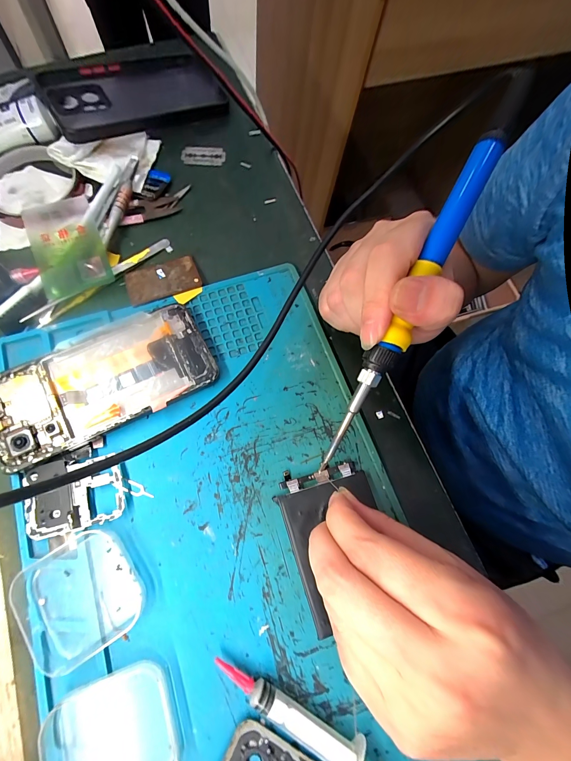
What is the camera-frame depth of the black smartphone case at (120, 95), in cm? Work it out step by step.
Edge pixels: (48, 108), (213, 75)
Actual size across the view ≈ 16.5 cm
Apparent size = √((213 - 48)² + (108 - 75)²) = 168 px
Focal length ≈ 280 px
Distance from the camera = focal length · actual size / apparent size = 280 · 16.5 / 168 = 27.5 cm
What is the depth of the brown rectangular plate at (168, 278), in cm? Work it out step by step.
Edge pixels: (126, 289), (198, 269)
Actual size across the view ≈ 6.3 cm
Apparent size = √((198 - 126)² + (289 - 269)²) = 75 px
Distance from the camera = focal length · actual size / apparent size = 280 · 6.3 / 75 = 23.5 cm
